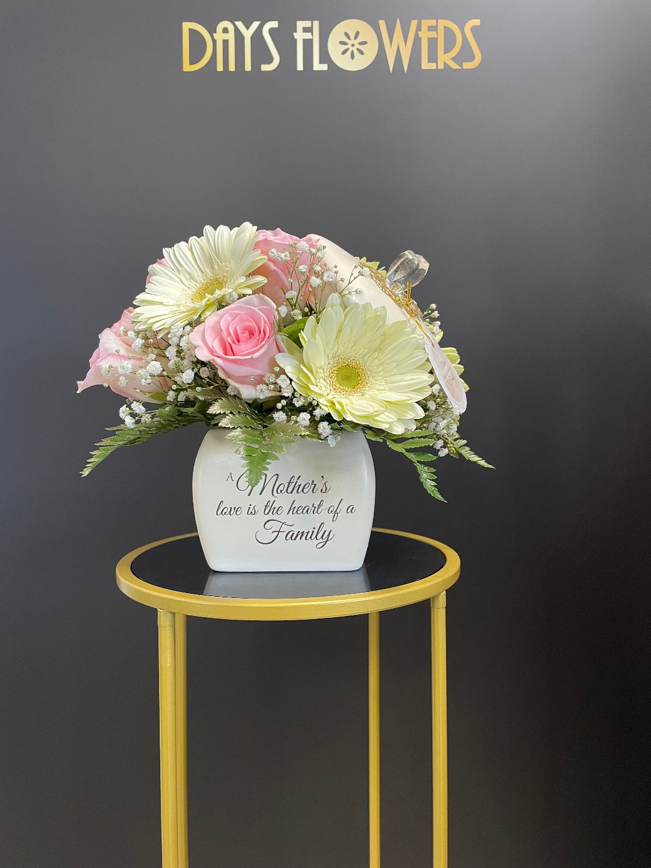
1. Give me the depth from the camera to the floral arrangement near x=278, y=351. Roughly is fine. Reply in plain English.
31 inches.
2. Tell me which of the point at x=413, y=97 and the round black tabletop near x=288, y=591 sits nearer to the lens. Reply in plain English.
Closer: the round black tabletop near x=288, y=591
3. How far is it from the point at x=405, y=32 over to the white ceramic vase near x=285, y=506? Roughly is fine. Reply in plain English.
Close to 23 inches.
